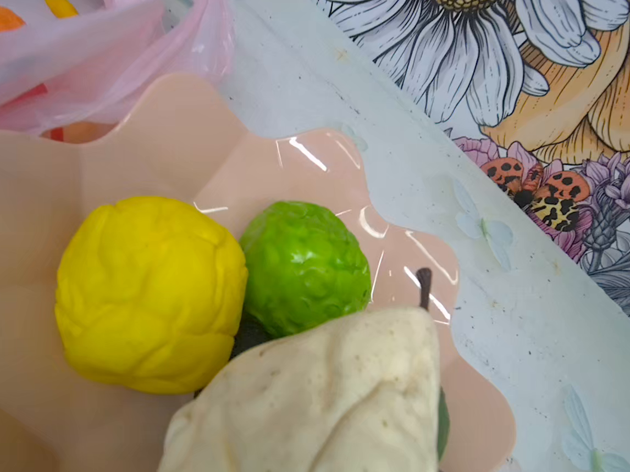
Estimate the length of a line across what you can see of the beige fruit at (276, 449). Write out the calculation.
Physical size ≈ 5.6 cm
Opposite edges: (163, 449), (436, 449)
Size in pixels = 436 − 163 = 273 px
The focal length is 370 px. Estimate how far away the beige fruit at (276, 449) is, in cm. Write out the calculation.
Distance from the camera = focal length × physical size ÷ size in pixels = 370 × 5.6 ÷ 273 = 7.6 cm
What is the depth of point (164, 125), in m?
0.171
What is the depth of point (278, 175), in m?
0.219
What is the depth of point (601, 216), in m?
0.502
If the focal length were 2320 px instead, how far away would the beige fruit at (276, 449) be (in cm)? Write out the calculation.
Distance from the camera = focal length × physical size ÷ size in pixels = 2320 × 5.6 ÷ 273 = 47.6 cm
